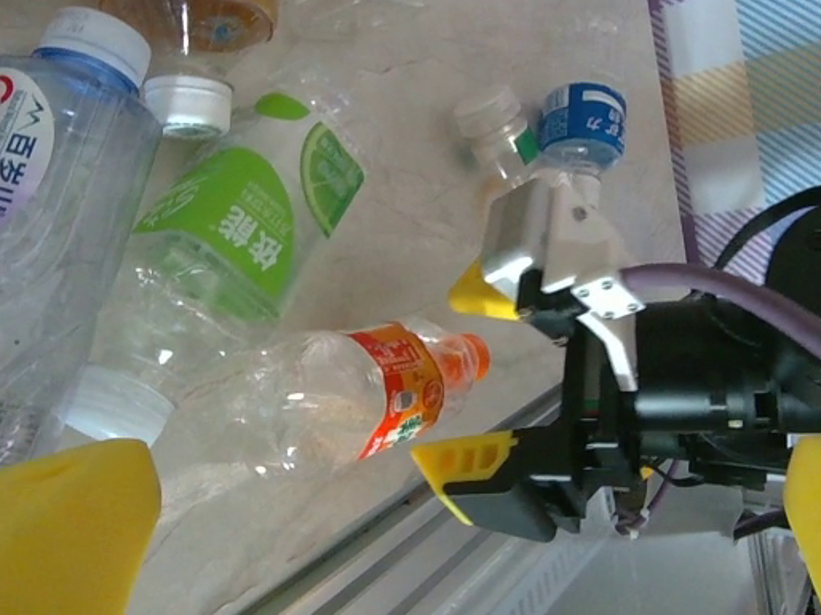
Lining my fingers up with the white cap near (93, 32) takes a sideways move of 123mm to the left.
The along-axis distance from the fingertips to the white cap near (93, 32) works out to 145mm.
The gripper's vertical error to the white cap near (93, 32), expressed in its own frame, is 42mm up.
